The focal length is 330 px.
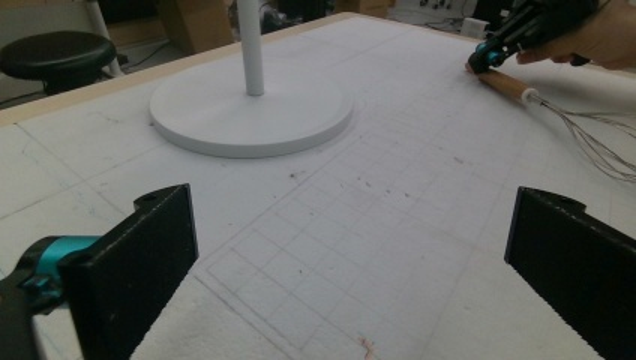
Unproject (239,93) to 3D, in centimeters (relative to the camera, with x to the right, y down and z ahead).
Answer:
(-8.3, -9.1, 34.2)

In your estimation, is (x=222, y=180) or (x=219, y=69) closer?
(x=222, y=180)

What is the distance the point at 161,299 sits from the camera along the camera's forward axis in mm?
76

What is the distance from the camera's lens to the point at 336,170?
0.869 feet

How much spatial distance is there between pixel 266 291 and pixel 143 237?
11.8cm

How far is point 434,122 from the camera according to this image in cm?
34.0

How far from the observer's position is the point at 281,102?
1.082 feet

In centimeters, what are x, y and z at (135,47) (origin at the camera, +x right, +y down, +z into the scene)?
(-129.8, -94.7, 229.9)

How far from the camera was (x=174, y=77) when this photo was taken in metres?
0.368

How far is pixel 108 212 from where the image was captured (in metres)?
0.216

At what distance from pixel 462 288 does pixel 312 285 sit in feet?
0.280

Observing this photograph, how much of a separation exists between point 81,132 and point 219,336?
243 millimetres

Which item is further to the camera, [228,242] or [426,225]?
[426,225]

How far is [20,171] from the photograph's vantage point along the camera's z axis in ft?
0.799

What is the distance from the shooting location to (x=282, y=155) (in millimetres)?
277

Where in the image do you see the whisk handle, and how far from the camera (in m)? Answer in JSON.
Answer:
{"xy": [504, 83], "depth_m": 0.389}

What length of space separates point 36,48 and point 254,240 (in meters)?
1.234

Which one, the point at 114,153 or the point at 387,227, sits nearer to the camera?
the point at 387,227
